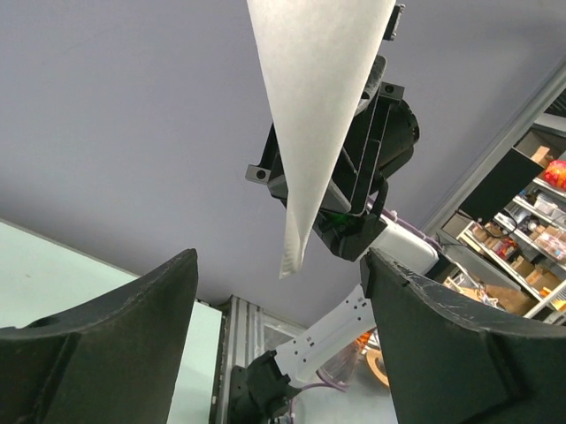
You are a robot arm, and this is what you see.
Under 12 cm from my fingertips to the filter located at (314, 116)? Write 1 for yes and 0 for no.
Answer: 1
